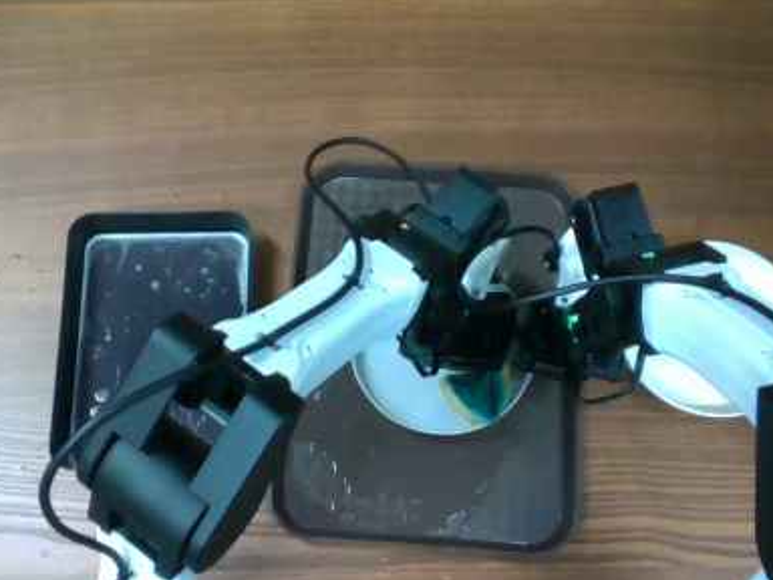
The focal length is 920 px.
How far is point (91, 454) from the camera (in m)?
0.517
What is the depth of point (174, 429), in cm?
53.5
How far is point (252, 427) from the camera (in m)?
0.485
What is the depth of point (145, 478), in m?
0.510
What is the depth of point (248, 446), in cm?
48.7
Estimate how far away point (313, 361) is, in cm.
53.5
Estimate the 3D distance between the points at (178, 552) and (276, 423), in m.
0.097
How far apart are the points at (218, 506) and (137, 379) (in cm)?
8.2
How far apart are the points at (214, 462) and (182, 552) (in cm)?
5.9
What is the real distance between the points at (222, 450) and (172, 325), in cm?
7.5
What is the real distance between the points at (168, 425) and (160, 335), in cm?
6.3
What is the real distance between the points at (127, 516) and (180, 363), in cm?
9.6
